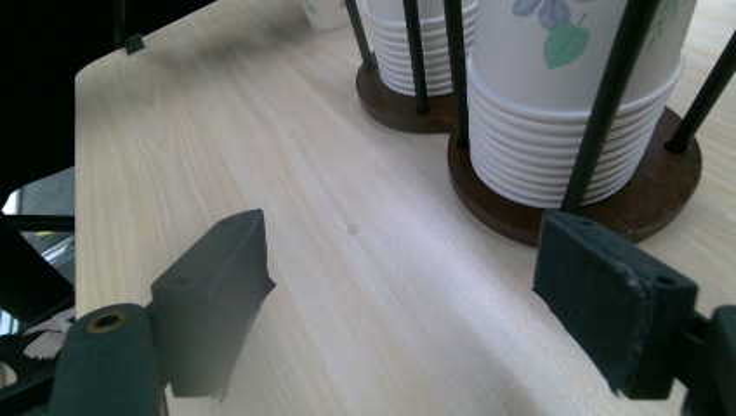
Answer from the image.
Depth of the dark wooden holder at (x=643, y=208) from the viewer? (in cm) 15.0
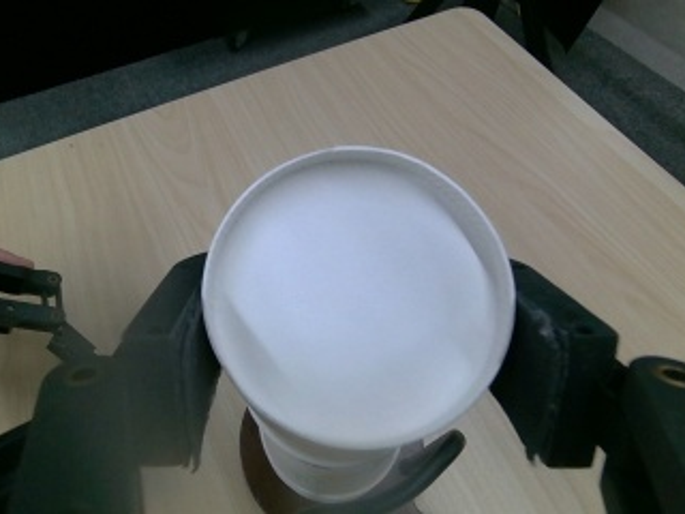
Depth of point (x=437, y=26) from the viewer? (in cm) 48.9
